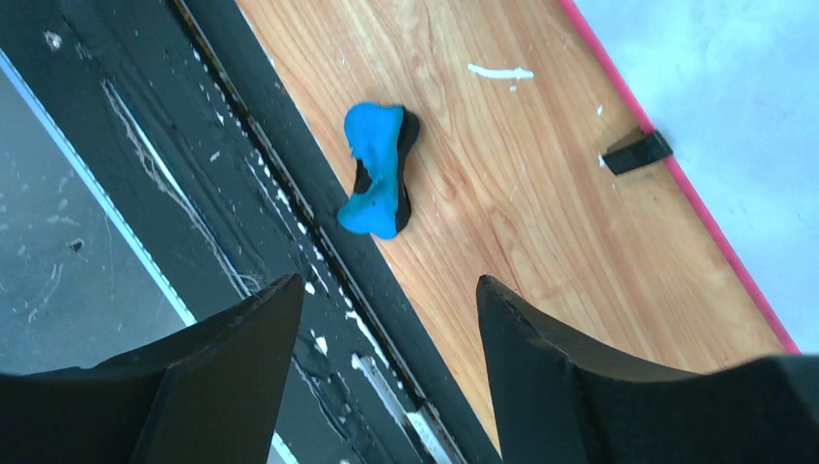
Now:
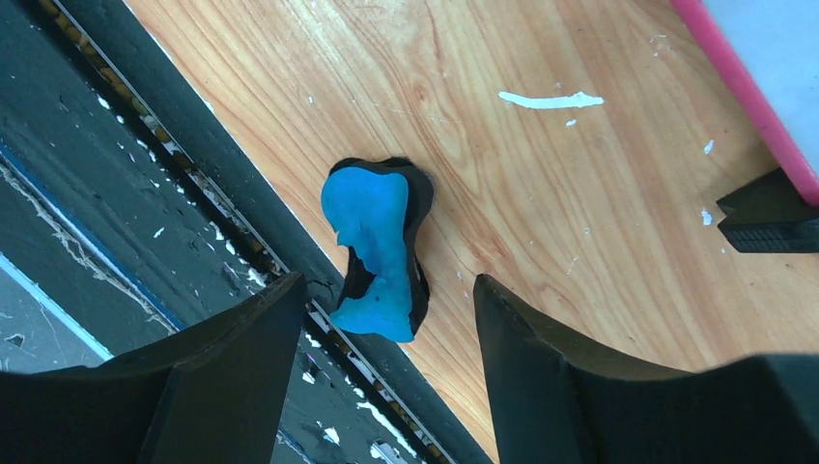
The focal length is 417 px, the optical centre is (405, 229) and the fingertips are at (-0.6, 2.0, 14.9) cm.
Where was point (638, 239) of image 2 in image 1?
[557, 174]
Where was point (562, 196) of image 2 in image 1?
[507, 140]
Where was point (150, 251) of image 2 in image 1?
[203, 173]
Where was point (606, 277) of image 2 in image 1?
[536, 204]
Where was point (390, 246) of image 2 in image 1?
[387, 159]
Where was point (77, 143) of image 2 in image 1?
[169, 84]
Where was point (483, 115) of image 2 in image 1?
[456, 80]
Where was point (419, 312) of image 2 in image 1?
[403, 214]
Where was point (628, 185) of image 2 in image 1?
[550, 134]
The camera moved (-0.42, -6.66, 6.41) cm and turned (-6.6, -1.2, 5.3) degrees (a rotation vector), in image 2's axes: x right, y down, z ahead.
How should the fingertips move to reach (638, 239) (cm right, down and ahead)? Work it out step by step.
Same point in image 1: (557, 174)
Lens distortion: small
Corrected for the turn = (557, 174) rotated by (6.6, 1.2, -5.3) degrees = (563, 109)
Disparity in y = 109 - 239 = -130 px
Pixels from centre = 109 - 229 = -120 px
Depth = (focal length · move down - pixels from centre · move ahead) / disparity = (417 · (-6.66) - (-120) · 6.41) / (-130) = (-2777.22 - (-769.2)) / (-130) = -2008.02 / (-130) = 15.4 cm
Right of the camera = (x - centre x) · depth / focal length = (638 - 405) · 15.4 / 417 = 8.6 cm
Down from the camera = (y - centre y) · depth / focal length = (239 - 229) · 15.4 / 417 = 0.4 cm
Offset = (right, down, depth) - fingertips = (8.6, 0.4, 15.4) - (-0.6, 2.0, 14.9) = (9.2, -1.6, 0.5) cm
Would the fingertips close on that exact spot? no
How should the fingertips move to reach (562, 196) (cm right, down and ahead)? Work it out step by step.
Same point in image 1: (507, 140)
Lens distortion: small
Corrected for the turn = (507, 140) rotated by (6.6, 1.2, -5.3) degrees = (509, 78)
Disparity in y = 78 - 196 = -118 px
Pixels from centre = 78 - 229 = -151 px
Depth = (focal length · move down - pixels from centre · move ahead) / disparity = (417 · (-6.66) - (-151) · 6.41) / (-118) = (-2777.22 - (-967.91)) / (-118) = -1809.31 / (-118) = 15.3 cm
Right of the camera = (x - centre x) · depth / focal length = (562 - 405) · 15.3 / 417 = 5.8 cm
Down from the camera = (y - centre y) · depth / focal length = (196 - 229) · 15.3 / 417 = -1.2 cm
Offset = (right, down, depth) - fingertips = (5.8, -1.2, 15.3) - (-0.6, 2.0, 14.9) = (6.4, -3.2, 0.4) cm
Would the fingertips close on that exact spot? no
